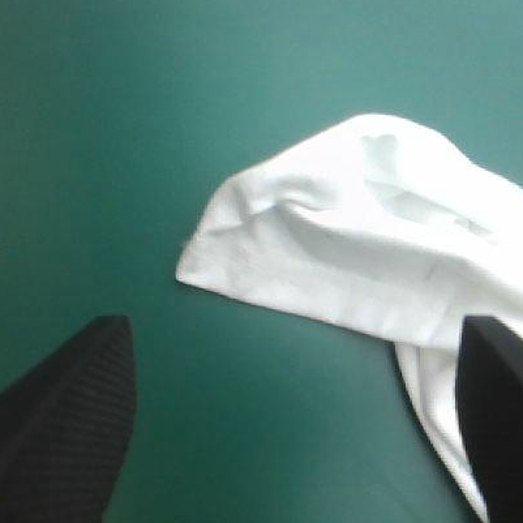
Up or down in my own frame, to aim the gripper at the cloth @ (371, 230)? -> Down
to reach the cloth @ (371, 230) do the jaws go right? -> Yep
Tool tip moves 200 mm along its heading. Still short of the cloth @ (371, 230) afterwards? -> Nope
